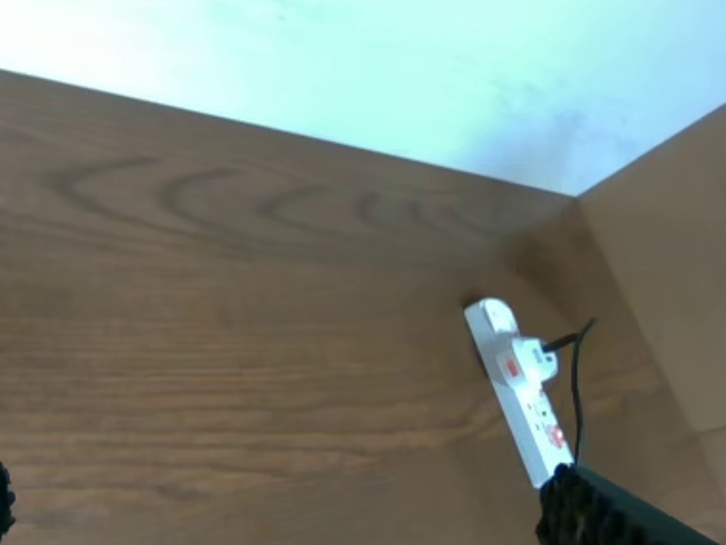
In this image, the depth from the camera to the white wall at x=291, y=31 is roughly 21.5 inches.
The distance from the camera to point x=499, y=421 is 26.9 inches.
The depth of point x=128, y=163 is 20.0 inches.
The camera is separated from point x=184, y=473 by 16.3 inches.
